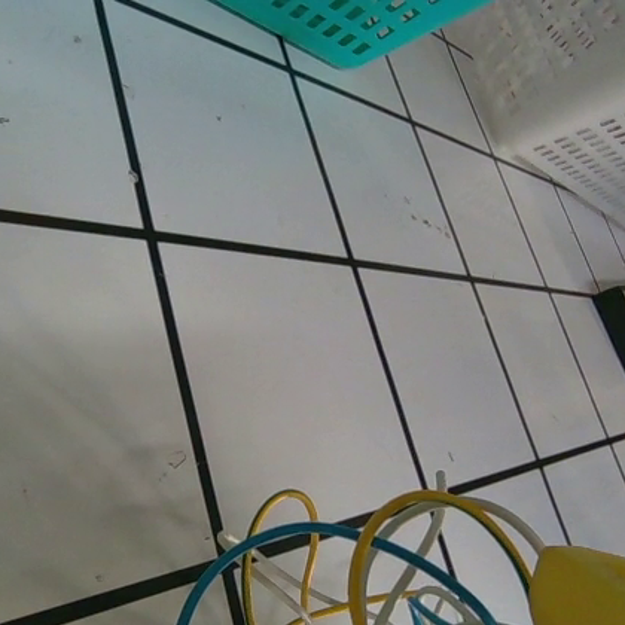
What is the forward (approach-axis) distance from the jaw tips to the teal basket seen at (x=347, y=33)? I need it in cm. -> around 24.1 centimetres
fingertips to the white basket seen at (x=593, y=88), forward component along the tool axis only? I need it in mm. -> around 315 millimetres
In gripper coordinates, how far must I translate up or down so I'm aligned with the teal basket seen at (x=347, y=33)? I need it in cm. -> 8.8 centimetres up
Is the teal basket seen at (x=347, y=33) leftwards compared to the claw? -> no
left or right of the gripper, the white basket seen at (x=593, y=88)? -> right
